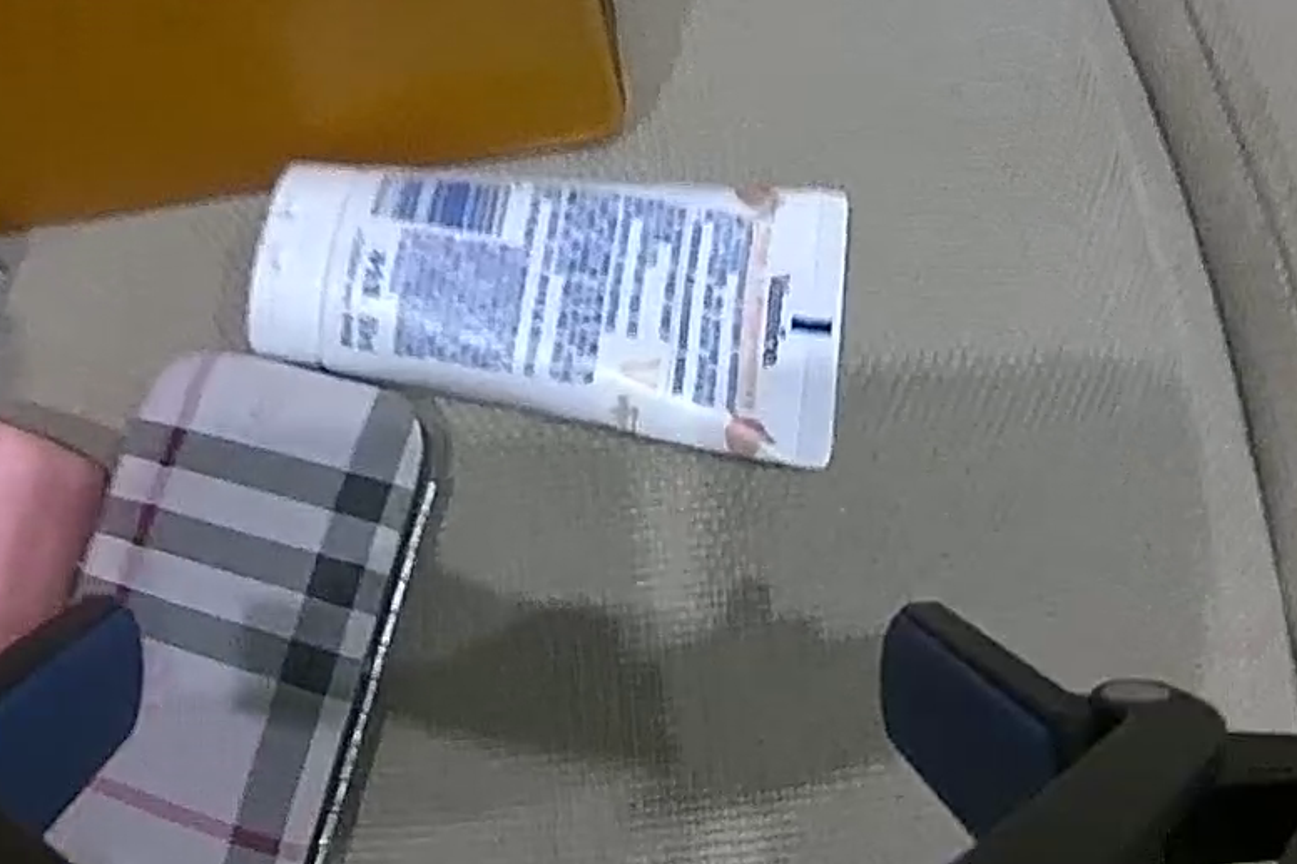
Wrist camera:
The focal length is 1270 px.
Operator: Check the length of the white tube @ (555, 304). Use mm.
Robot: 113 mm
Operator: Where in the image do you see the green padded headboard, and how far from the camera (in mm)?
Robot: This photo doesn't show any green padded headboard.
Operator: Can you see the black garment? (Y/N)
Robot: N
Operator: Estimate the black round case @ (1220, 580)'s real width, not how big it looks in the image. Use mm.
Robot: This image doesn't seem to have a black round case in it.
Operator: How far is the plaid case from where the picture was taken? Use mm.
Robot: 215 mm
